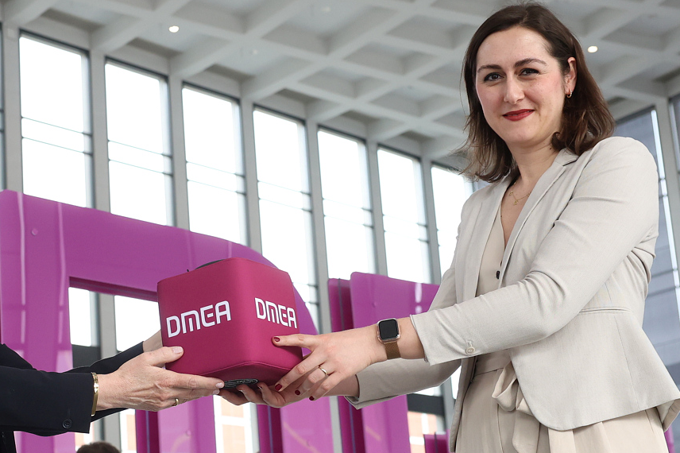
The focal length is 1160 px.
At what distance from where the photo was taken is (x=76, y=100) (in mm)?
18422

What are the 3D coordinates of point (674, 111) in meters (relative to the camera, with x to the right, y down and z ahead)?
(6.66, -2.27, 24.44)

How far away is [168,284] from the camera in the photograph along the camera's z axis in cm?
255

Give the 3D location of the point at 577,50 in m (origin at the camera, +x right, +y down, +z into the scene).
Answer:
(0.45, -0.34, 2.34)

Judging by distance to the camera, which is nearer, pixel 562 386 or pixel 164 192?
pixel 562 386

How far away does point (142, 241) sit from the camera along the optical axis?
408cm

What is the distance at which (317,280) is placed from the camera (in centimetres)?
2118

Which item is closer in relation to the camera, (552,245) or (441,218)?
(552,245)

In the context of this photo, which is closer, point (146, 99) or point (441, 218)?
point (146, 99)

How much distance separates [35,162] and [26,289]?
14.2 metres

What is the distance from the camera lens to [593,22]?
20.9 m

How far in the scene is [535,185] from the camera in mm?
2251

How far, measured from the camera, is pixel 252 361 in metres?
2.33

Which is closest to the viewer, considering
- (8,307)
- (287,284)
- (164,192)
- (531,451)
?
(531,451)

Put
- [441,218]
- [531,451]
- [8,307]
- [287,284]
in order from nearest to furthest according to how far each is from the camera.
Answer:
[531,451], [287,284], [8,307], [441,218]

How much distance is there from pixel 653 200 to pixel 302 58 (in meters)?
18.0

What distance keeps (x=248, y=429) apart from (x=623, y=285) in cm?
1740

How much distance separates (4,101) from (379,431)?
45.9 ft

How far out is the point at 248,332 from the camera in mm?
2360

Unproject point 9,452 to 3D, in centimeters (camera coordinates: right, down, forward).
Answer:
(-61, 42, 208)

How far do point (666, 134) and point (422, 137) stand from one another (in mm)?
4844

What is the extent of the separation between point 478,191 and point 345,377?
467 millimetres

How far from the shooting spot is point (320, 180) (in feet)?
71.8
